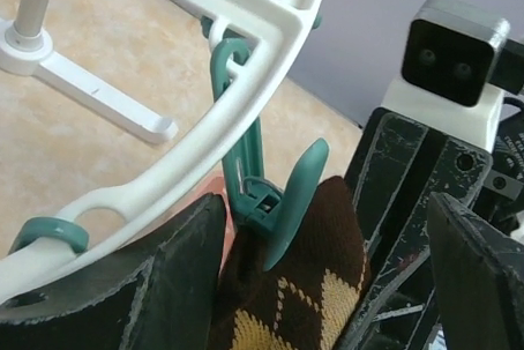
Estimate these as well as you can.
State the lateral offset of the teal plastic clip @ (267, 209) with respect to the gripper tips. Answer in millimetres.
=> 18 millimetres to the left
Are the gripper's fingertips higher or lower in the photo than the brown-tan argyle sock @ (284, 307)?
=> Higher
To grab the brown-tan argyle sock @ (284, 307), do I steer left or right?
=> Left
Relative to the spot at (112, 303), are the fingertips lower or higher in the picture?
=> Higher
